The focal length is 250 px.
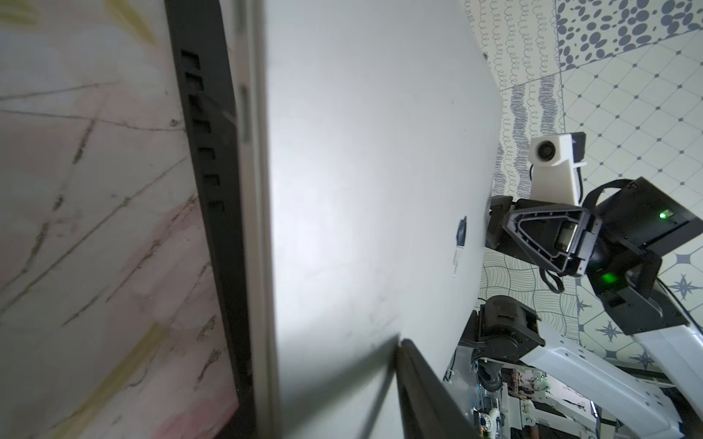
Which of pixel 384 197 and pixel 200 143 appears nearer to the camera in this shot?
pixel 384 197

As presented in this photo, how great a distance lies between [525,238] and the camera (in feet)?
0.818

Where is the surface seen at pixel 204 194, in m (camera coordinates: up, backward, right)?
(0.010, -0.132, -0.076)

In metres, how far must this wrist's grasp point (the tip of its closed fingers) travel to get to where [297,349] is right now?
0.052

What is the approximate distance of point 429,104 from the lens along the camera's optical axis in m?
0.081

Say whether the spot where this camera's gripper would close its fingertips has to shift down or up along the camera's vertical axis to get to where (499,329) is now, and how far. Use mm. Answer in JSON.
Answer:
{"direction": "down", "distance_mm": 124}

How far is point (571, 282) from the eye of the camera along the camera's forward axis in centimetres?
61.4

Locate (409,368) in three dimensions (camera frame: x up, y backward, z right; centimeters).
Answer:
(-4.6, -7.8, 2.0)

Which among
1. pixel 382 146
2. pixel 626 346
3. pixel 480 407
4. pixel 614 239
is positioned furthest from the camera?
pixel 480 407

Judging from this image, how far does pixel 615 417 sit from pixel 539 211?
1.334 feet

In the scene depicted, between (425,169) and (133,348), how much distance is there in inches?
5.52

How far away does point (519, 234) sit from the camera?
24.7cm

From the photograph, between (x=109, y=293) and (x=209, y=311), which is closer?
(x=109, y=293)

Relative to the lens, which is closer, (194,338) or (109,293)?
(109,293)

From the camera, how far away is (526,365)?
0.411 m

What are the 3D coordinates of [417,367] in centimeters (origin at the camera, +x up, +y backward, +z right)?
(-4.5, -7.6, 2.2)

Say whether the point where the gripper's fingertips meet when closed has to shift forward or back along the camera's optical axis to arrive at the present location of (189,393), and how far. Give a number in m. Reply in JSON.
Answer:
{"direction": "forward", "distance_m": 0.028}

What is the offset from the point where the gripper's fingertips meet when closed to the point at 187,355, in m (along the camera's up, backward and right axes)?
(-0.016, -0.028, -0.080)

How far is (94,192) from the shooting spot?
0.100 meters

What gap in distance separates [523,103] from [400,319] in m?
0.721

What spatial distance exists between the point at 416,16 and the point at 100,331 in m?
0.154

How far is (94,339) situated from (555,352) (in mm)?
540

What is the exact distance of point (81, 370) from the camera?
0.094 m

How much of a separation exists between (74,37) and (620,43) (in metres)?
0.827

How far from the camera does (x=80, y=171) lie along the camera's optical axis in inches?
3.84

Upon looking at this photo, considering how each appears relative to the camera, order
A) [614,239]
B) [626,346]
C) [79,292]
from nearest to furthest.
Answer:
[79,292] < [614,239] < [626,346]

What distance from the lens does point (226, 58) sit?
0.484 ft
